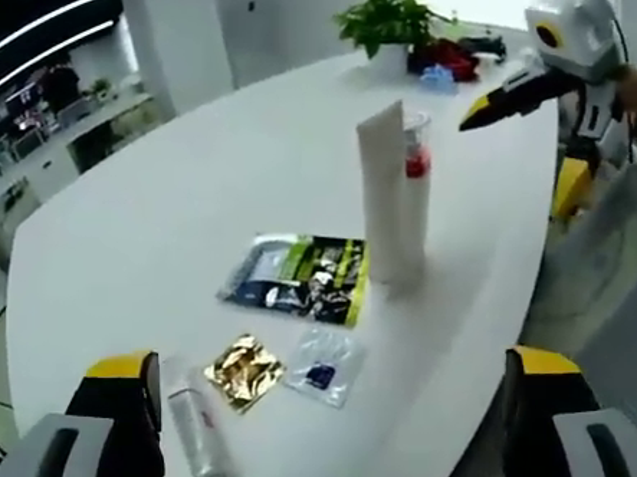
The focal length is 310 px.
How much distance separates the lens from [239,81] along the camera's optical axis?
3134 mm

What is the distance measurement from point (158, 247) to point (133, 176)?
0.368 metres

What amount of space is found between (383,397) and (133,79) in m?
5.196

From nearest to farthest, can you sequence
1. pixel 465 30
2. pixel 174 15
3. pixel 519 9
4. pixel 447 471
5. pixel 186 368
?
1. pixel 447 471
2. pixel 186 368
3. pixel 465 30
4. pixel 519 9
5. pixel 174 15

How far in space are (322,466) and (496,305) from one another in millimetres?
223

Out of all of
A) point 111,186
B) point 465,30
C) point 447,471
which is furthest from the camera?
point 465,30

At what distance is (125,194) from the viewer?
1.916 ft

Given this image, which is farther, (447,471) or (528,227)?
(528,227)

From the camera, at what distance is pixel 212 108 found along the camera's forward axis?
0.979 m

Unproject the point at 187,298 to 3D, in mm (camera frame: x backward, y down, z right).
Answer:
(-341, 73, -158)

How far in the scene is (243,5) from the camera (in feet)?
7.892

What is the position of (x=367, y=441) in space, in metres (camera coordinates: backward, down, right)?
(-0.200, 0.161, 0.038)

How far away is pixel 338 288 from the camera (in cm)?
31.8

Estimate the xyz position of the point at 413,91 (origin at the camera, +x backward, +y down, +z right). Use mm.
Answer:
(-801, -436, 283)

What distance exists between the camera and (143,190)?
0.579m

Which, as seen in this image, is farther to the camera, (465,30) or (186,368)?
(465,30)

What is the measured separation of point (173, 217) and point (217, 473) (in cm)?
40.8

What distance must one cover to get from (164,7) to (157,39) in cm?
29.4

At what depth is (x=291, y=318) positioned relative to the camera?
301 millimetres

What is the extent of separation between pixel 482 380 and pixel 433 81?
0.814 metres

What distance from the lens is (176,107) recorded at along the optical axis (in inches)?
91.01

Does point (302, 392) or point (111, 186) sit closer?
point (302, 392)

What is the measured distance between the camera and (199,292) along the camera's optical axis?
0.344m
